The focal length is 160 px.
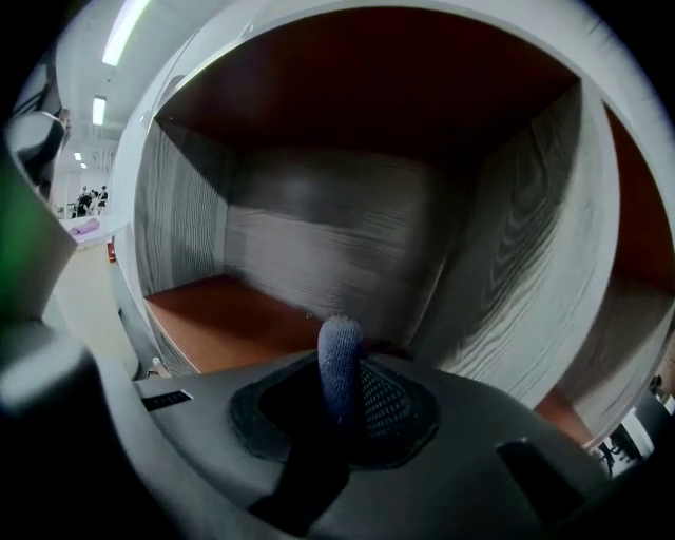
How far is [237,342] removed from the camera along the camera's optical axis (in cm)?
12.4

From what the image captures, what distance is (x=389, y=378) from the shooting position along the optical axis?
65mm

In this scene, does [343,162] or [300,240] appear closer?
[343,162]

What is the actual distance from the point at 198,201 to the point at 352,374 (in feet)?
0.83

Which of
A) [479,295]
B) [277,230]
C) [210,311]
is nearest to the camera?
[479,295]

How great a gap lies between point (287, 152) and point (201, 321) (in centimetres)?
21.4

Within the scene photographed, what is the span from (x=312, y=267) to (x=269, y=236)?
0.07 m

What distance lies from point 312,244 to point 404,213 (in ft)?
0.34

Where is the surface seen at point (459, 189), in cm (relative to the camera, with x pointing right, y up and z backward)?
(11.8, 8.0, -12.3)

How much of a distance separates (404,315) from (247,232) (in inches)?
9.04

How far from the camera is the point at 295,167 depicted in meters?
0.17

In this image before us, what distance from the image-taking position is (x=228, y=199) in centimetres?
19.9

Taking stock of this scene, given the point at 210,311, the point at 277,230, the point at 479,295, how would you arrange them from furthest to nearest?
the point at 277,230, the point at 210,311, the point at 479,295

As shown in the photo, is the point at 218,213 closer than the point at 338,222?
No

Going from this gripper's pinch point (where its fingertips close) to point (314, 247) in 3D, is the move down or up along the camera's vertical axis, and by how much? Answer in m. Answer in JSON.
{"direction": "up", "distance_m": 0.080}

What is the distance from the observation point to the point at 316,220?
6.74 inches

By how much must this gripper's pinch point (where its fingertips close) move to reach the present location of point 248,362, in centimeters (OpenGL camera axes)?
(-6.6, -2.1, -0.3)

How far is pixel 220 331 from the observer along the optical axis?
0.419 ft

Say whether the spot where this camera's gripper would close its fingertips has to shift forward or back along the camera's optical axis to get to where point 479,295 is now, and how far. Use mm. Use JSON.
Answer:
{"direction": "back", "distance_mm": 34}

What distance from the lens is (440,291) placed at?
134 mm

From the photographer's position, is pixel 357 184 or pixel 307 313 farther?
pixel 307 313

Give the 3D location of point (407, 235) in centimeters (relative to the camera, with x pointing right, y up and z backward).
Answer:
(6.8, 3.5, -14.8)

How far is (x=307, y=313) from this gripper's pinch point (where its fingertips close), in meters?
0.10

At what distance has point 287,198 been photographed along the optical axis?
0.18 m

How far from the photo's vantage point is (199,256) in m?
0.18

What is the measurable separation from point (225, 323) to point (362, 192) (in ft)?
0.64

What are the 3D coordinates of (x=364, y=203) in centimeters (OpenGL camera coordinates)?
(2.6, 6.9, -15.3)
